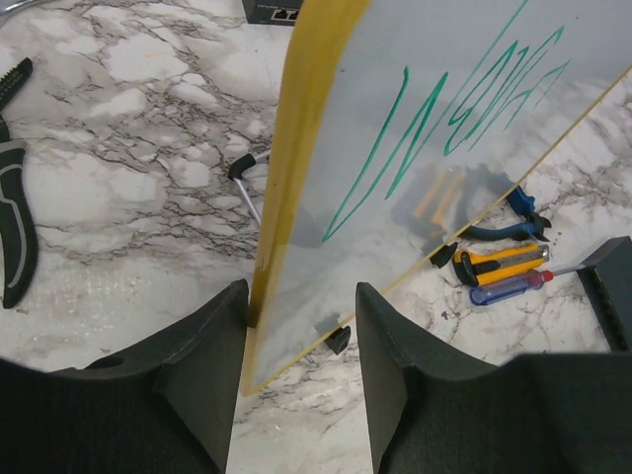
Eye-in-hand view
How far to the side of the end effector does the blue screwdriver lie? Roughly is fine. Reply in plain English. -> Centering the tool tip on the blue screwdriver calls for a sideways translation of 19 cm right.
If the end effector travels 22 cm straight along where it's pointed, does it stop short of the blue screwdriver? -> No
